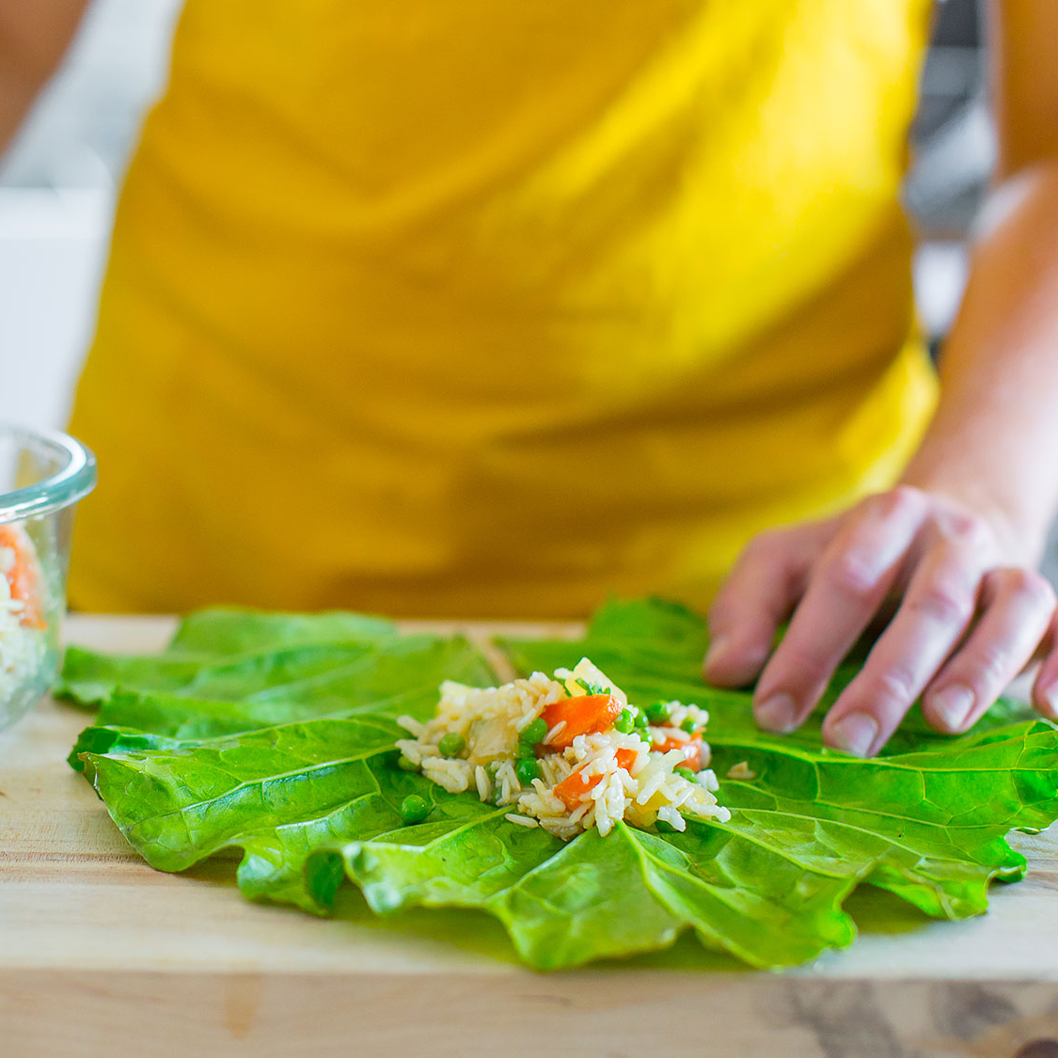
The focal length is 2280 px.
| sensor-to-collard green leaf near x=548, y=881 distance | 0.621 m. |
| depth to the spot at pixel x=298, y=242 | 0.941 m. |
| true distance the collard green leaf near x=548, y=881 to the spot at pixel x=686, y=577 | 0.341 m. |
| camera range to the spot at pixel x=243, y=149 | 0.969 m. |
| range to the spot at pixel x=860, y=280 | 0.932 m. |
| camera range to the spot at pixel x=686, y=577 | 0.941 m. |
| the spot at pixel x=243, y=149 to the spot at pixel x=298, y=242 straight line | 0.056 m. |
